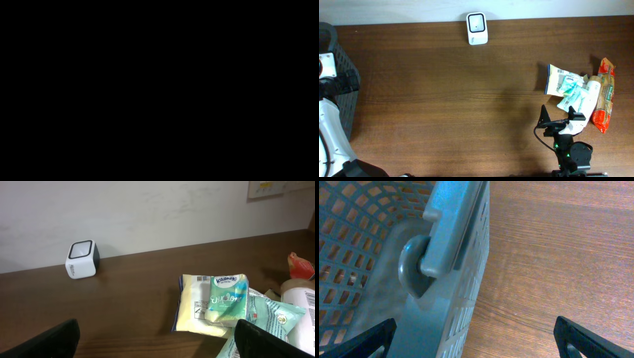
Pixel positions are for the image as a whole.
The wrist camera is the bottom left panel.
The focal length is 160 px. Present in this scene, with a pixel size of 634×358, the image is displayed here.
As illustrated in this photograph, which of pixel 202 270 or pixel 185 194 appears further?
pixel 185 194

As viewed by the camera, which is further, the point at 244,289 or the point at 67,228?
the point at 67,228

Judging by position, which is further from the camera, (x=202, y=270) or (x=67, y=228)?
(x=67, y=228)

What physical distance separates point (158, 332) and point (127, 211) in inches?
16.71

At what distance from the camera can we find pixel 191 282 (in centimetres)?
29.4

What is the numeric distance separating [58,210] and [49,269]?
0.779 feet

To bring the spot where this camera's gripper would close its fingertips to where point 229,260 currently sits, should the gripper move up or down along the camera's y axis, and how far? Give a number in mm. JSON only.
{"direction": "up", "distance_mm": 60}

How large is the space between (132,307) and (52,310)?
0.685ft

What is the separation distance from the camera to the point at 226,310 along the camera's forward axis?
21.7cm

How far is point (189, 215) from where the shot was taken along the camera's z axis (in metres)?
0.564

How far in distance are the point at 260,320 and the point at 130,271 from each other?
382 millimetres

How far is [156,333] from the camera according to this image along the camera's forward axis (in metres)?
0.294

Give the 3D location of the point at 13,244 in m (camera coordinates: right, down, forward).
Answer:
(-0.554, -0.096, 0.615)

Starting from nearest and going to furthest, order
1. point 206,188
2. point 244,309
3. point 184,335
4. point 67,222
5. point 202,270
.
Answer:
point 244,309 → point 184,335 → point 202,270 → point 206,188 → point 67,222

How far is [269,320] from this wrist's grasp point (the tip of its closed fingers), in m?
0.173

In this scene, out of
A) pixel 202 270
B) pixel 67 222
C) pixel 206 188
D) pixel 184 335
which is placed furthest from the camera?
pixel 67 222

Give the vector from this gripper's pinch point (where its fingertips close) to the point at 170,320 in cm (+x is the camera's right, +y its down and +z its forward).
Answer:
(2.9, 6.7, 21.9)

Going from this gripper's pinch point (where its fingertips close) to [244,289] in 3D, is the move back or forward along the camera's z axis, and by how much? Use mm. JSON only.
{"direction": "forward", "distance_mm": 123}

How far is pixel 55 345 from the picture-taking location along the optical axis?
2.89 inches

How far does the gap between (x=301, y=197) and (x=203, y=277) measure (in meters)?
0.538

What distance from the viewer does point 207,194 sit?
1.736ft

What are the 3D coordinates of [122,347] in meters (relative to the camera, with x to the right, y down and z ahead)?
(-0.058, 0.138, 0.279)

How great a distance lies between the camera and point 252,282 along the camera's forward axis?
0.373 meters

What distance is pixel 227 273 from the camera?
42.3cm

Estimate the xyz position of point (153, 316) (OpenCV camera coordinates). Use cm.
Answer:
(-0.6, 9.9, 33.1)

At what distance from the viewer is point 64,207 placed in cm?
54.8

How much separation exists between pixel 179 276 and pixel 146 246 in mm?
231
